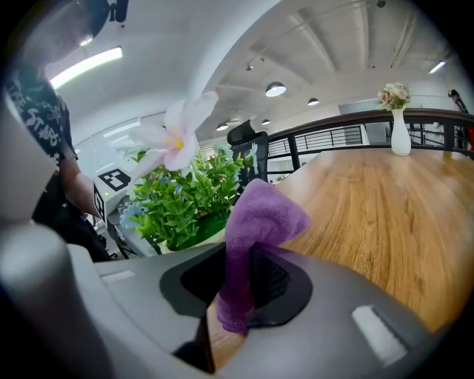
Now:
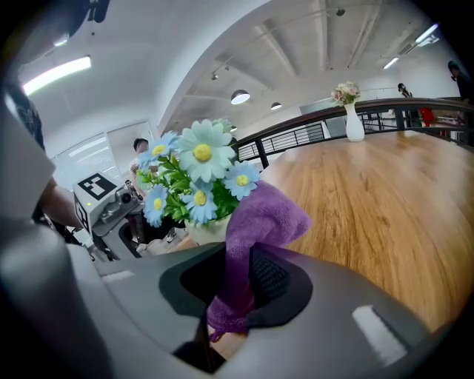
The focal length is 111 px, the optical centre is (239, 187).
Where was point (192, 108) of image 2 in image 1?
[226, 98]
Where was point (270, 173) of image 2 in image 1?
[301, 178]
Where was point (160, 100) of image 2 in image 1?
[193, 89]
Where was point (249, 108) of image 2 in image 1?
[284, 102]
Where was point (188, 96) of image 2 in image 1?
[221, 86]
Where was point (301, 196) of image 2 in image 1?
[333, 220]
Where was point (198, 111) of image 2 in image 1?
[231, 101]
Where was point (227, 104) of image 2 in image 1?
[261, 96]
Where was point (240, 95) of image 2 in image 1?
[275, 88]
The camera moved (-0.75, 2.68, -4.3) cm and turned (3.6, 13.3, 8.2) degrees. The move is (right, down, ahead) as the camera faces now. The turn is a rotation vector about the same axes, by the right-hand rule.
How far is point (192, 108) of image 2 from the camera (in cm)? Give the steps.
Match in image 1: (226, 98)
Lens distortion: too large to triangulate
Depth ≈ 402.3 cm
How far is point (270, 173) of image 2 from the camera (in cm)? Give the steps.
Match in image 1: (301, 178)
Lens distortion: too large to triangulate
Depth ≈ 45.1 cm
